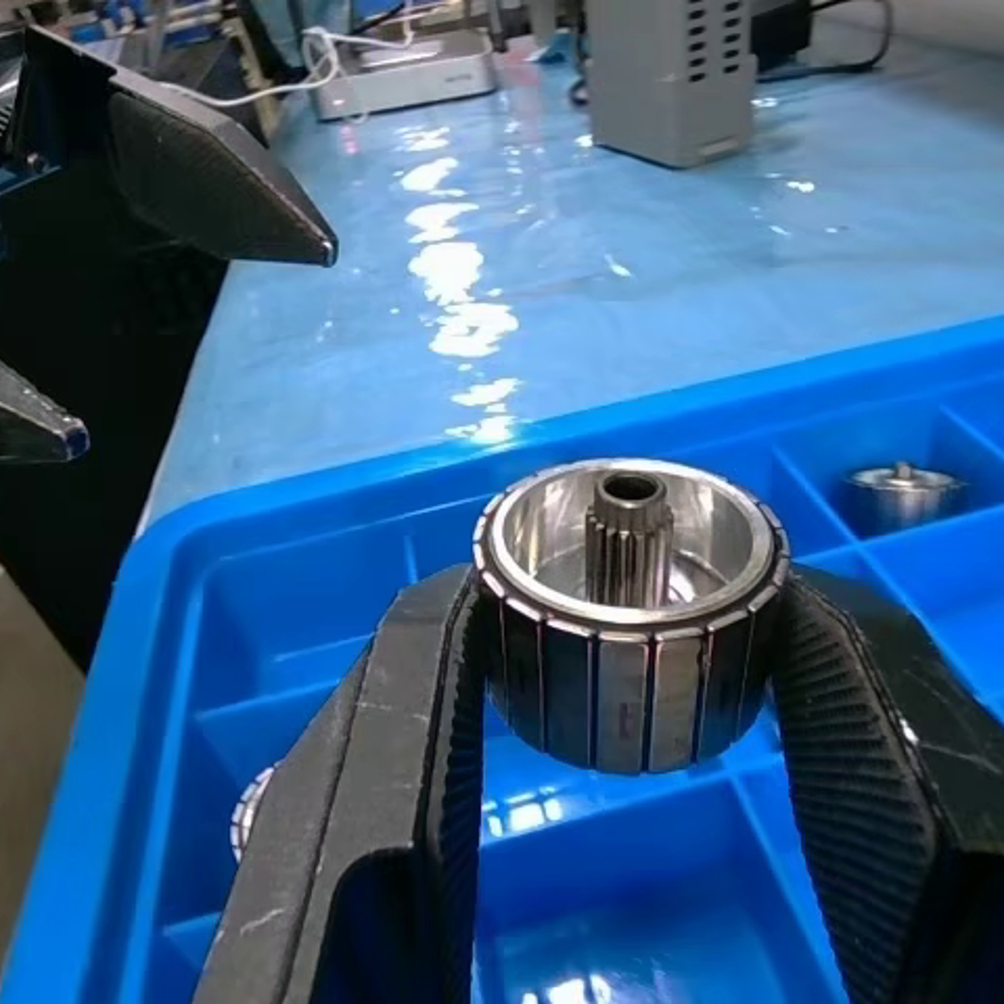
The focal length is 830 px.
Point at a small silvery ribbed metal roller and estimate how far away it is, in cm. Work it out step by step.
Position in the image: (632, 574)
Endpoints: (631, 461), (631, 772)
Size in the image = 772 − 461 = 311 px
Actual size ≈ 3.5 cm
Distance from the camera = focal length × actual size / size in the image = 830 × 3.5 / 311 = 9.3 cm
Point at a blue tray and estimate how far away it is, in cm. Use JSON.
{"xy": [651, 887], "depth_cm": 16.8}
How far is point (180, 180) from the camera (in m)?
0.166
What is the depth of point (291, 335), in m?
0.453
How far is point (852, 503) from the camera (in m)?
0.238
